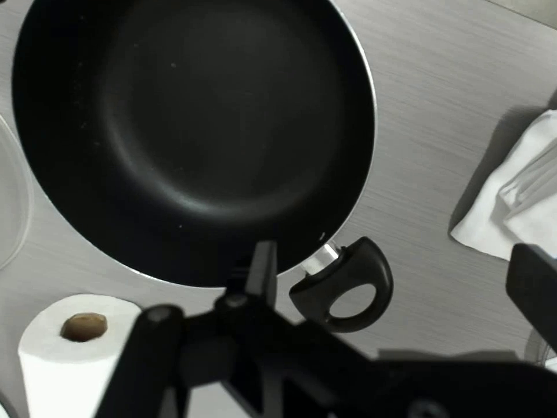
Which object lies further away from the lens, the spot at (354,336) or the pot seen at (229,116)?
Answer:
The spot at (354,336)
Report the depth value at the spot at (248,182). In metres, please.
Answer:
About 0.405 metres
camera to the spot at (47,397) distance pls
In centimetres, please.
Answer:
About 40.3 centimetres
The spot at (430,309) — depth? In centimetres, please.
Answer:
About 44.3 centimetres
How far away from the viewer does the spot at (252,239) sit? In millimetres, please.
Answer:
About 386 millimetres
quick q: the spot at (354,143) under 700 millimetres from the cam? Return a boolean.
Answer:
True
